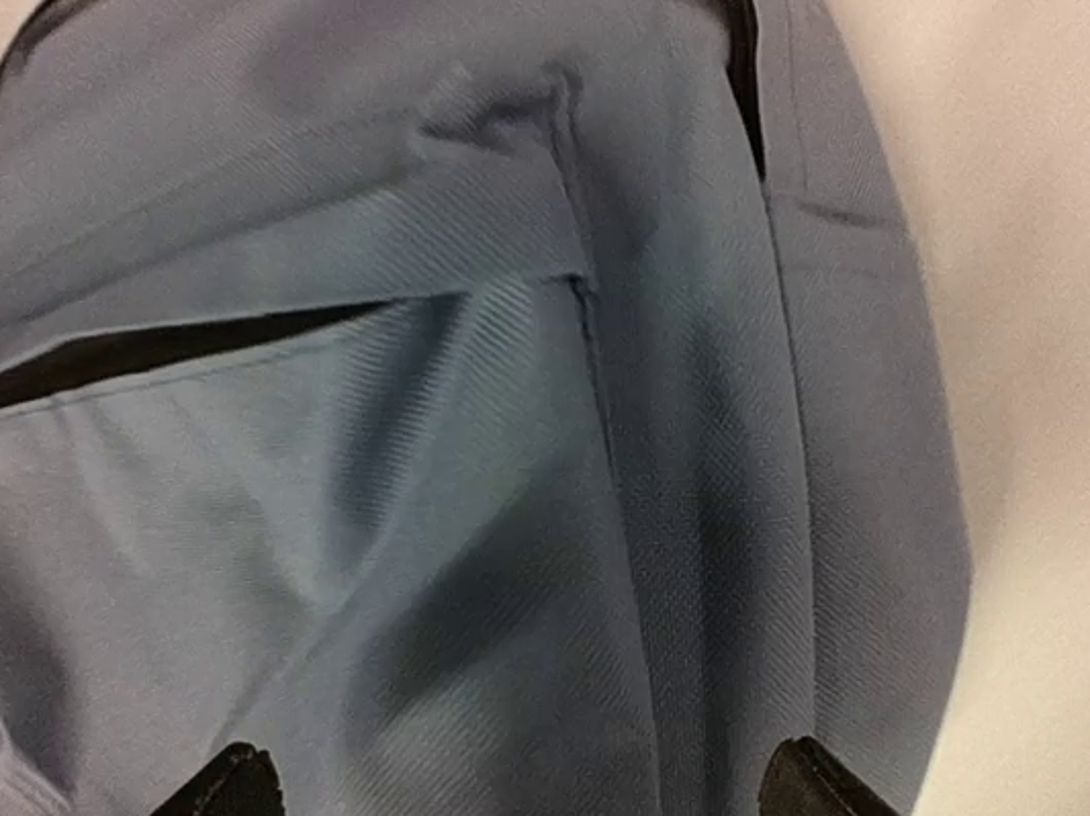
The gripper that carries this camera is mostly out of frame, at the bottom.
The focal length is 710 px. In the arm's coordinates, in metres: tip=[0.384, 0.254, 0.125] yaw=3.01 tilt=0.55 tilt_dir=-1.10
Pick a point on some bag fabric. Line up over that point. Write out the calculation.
Bag fabric: pixel (575, 516)
Where the gripper would land: (610, 676)
Offset right in the image ≈ -0.007 m
Offset up in the image ≈ 0.032 m
Image right, in the arm's axes = (cos(yaw), sin(yaw)) = (cos(3.01), sin(3.01)) = (-0.991, 0.131)
Image up, in the arm's axes = (-sin(yaw), cos(yaw)) = (-0.131, -0.991)
Move = offset right × image right + offset up × image up = -0.007 × (-0.991, 0.131) + 0.032 × (-0.131, -0.991) = (0.003, -0.033) m
Target = tip + move = (0.384, 0.254) + (0.003, -0.033) = (0.387, 0.221) m
Length of the move = √(0.003² + (-0.033)²) = 0.033 m
Lined up before the move (within 0.02 m)? 0.033 ≥ 0.02, so no
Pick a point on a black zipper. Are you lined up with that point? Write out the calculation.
Black zipper: pixel (99, 358)
Where the gripper would land: (610, 676)
Offset right in the image ≈ -0.126 m
Offset up in the image ≈ 0.068 m
Image right, in the arm's axes = (cos(yaw), sin(yaw)) = (cos(3.01), sin(3.01)) = (-0.991, 0.131)
Image up, in the arm's axes = (-sin(yaw), cos(yaw)) = (-0.131, -0.991)
Move = offset right × image right + offset up × image up = -0.126 × (-0.991, 0.131) + 0.068 × (-0.131, -0.991) = (0.116, -0.084) m
Target = tip + move = (0.384, 0.254) + (0.116, -0.084) = (0.500, 0.170) m
Length of the move = √(0.116² + (-0.084)²) = 0.143 m
Lined up (within 0.02 m)? 0.143 ≥ 0.02, so no
